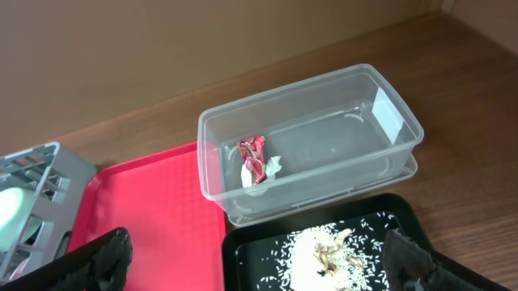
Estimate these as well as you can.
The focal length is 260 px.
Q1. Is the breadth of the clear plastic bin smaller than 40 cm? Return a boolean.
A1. True

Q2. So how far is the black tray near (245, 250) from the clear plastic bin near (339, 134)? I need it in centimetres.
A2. Around 26.6 cm

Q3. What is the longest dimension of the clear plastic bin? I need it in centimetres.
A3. Around 31.6 cm

